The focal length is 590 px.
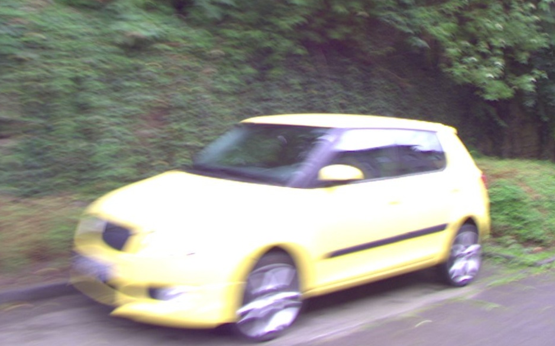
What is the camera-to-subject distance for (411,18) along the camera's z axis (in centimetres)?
858

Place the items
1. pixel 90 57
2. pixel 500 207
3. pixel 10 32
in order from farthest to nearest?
pixel 500 207
pixel 90 57
pixel 10 32

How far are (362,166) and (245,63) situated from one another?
9.34 ft

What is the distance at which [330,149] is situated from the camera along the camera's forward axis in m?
4.34

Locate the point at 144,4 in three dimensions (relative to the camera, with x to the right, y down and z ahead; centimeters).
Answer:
(-170, -207, 728)

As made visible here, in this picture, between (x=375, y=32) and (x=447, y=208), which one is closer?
(x=447, y=208)

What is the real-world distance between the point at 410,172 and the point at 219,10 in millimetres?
4115

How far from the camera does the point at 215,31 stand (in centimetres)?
759

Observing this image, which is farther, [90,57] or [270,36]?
[270,36]

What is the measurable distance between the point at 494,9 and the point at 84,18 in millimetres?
6074

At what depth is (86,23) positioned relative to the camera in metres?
6.12

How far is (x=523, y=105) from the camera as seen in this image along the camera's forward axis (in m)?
11.7

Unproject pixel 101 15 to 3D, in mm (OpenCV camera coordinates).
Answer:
(-1956, -1694, 6319)

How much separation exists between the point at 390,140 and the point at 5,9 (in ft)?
12.7

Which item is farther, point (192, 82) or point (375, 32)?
point (375, 32)

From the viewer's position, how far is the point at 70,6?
6318 millimetres

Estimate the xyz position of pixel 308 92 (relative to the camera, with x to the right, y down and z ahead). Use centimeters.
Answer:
(44, -113, 854)

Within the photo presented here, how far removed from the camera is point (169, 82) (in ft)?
22.7

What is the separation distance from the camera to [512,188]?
7.67 metres

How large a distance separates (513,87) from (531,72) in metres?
1.35

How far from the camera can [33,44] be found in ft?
18.6

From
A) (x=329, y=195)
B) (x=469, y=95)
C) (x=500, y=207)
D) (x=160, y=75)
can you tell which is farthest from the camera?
(x=469, y=95)

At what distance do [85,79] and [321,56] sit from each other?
3.73 metres
